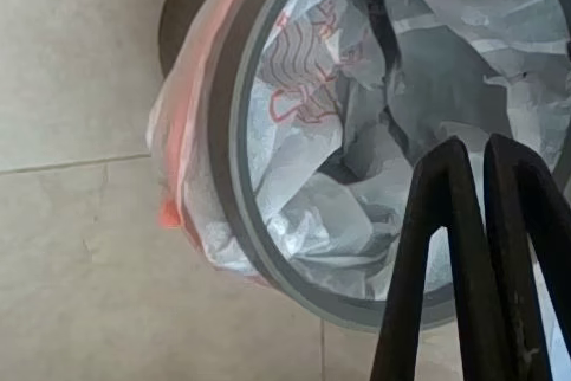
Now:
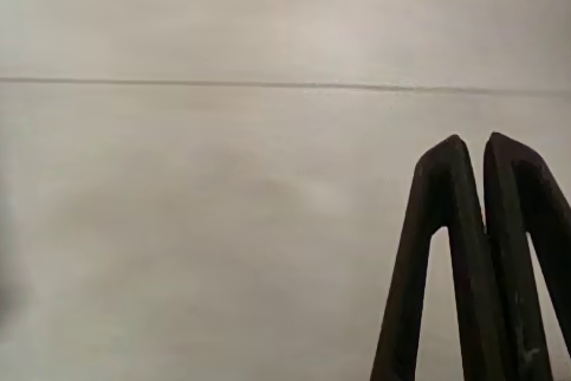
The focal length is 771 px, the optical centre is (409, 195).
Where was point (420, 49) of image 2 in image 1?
out of view
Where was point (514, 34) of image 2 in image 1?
[66, 113]
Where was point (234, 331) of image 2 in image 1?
out of view
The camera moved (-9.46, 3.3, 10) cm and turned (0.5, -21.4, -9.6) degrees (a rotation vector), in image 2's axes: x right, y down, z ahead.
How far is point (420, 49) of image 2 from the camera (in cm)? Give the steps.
In image 1: out of view, so can't triangulate
Depth by eye ≈ 56.5 cm
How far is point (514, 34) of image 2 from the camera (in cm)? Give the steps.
In image 1: (66, 113)
Lens distortion: small
Corrected for the turn = (66, 113) rotated by (-0.5, 21.4, 9.6) degrees = (389, 98)
Parallax in x = 389 - 514 = -125 px
Pixels from centre = 389 - 409 = -20 px
Depth = (focal length · move right - pixels from centre · move ahead) / parallax = (771 · (-9.46) - (-20) · 10) / (-125) = (-7293.66 - (-200)) / (-125) = -7093.66 / (-125) = 56.7 cm
